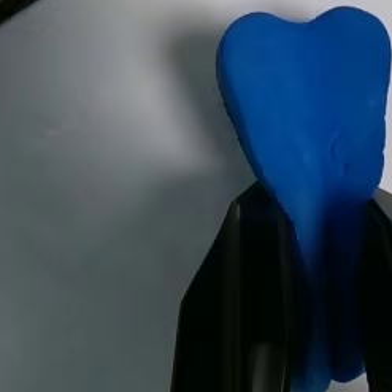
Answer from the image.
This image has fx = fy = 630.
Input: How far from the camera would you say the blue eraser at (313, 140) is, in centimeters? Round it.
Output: ~12 cm
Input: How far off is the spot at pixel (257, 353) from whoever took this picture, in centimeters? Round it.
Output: ~8 cm
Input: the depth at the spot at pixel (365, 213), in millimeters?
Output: ~116 mm
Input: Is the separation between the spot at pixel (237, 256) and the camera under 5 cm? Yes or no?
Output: no
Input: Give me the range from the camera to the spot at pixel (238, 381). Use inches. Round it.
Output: ~3 in
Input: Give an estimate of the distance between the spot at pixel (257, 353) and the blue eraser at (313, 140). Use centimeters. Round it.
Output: ~5 cm
